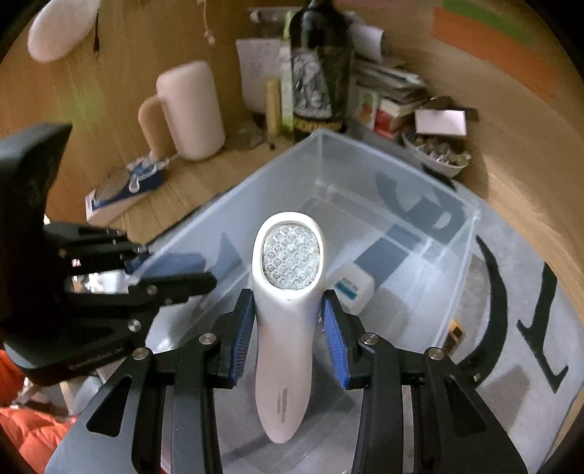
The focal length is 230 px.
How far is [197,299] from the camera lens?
181 millimetres

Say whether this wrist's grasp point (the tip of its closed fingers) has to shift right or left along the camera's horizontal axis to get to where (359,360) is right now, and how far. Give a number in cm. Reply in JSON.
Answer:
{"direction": "right", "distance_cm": 2.5}

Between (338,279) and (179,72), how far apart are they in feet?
1.00

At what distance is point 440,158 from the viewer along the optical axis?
0.23 metres

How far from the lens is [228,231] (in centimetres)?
16.5

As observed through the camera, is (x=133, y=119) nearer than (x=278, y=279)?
No

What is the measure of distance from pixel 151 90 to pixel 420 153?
0.39 m

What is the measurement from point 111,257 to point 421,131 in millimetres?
359

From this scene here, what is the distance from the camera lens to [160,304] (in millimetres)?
114

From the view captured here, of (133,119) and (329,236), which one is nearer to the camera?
(329,236)

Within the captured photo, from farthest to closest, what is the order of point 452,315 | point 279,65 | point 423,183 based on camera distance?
1. point 279,65
2. point 423,183
3. point 452,315

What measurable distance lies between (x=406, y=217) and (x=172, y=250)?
0.20 m

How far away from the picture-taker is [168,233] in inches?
9.26

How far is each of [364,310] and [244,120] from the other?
395 millimetres

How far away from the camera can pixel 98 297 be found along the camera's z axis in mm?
84

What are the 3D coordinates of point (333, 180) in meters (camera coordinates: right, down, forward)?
(0.048, -0.064, 0.223)

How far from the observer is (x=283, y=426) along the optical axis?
0.331 ft

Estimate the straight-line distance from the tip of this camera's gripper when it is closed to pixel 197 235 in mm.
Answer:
74

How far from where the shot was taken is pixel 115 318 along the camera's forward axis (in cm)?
8.3

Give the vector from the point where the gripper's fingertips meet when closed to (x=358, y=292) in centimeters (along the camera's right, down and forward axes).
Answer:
(4.5, -0.4, 0.9)

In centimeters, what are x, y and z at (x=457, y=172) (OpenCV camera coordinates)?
(23.6, -9.6, 23.3)

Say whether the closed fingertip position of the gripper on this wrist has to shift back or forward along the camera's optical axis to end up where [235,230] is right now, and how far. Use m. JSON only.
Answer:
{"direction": "forward", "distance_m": 0.044}

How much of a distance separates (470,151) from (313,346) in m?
0.36

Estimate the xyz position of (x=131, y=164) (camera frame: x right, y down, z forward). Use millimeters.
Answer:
(-251, -125, 287)

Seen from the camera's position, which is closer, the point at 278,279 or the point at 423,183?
the point at 278,279

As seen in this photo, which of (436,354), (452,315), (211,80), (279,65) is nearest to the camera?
(436,354)

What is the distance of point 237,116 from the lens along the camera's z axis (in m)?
0.37
